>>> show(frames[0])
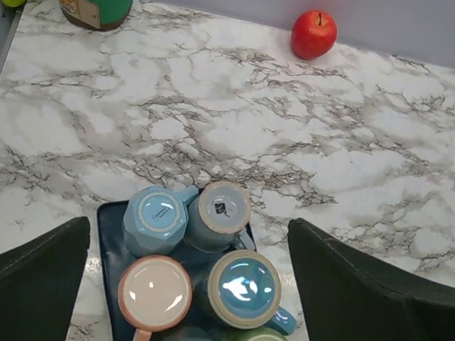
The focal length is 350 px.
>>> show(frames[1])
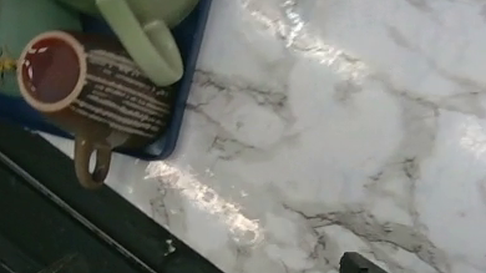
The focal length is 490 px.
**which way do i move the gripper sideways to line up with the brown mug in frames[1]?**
Left

